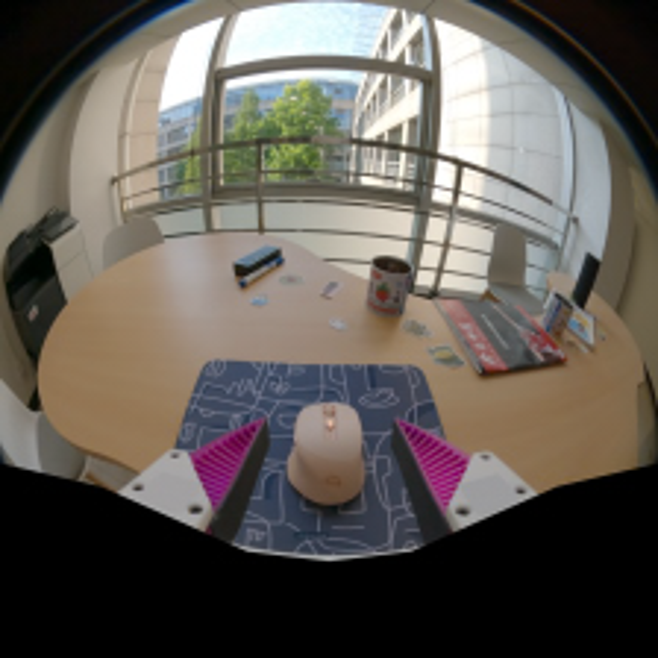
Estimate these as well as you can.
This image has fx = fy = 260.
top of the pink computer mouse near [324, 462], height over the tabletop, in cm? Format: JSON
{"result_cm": 4.2}
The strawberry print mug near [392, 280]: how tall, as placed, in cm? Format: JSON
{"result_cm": 8.3}
